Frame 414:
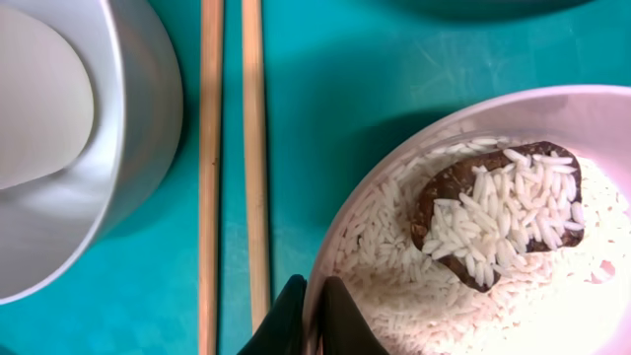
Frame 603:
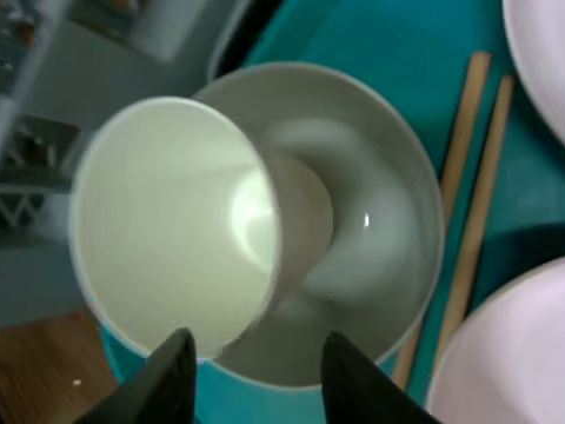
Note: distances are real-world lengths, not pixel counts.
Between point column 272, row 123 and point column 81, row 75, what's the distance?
Roughly 76 mm in a straight line.
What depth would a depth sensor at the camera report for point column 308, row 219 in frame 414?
Around 118 mm.
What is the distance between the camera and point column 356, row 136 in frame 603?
Around 167 mm.
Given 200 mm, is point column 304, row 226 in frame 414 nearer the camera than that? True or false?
True
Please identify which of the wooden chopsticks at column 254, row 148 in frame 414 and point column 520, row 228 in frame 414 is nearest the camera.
Should be point column 520, row 228 in frame 414.
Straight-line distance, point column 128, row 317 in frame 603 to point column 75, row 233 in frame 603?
roughly 32 mm
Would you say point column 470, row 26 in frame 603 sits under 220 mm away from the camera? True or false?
True
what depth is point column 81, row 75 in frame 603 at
I'd estimate 126 mm.
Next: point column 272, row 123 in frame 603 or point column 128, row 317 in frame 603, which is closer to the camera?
Point column 128, row 317 in frame 603 is closer to the camera.
